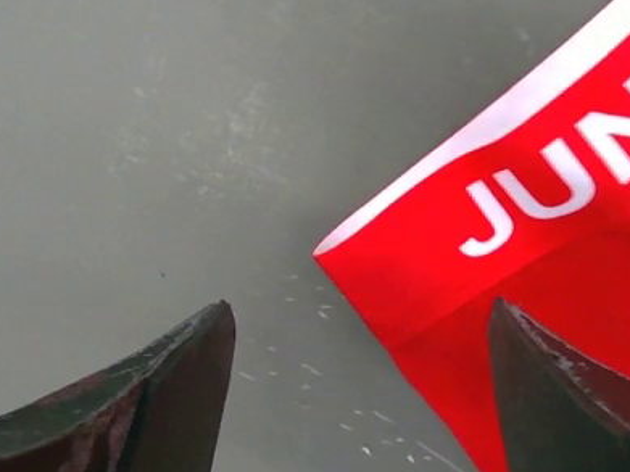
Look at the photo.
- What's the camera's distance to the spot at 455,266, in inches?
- 6.6 in
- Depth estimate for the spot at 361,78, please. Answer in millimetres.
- 160 mm
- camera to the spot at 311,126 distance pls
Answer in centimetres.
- 16.6 cm
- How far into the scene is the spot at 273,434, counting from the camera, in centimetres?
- 19.9 cm
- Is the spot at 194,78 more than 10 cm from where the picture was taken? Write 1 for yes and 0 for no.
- 1
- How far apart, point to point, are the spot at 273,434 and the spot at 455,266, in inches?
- 3.2 in
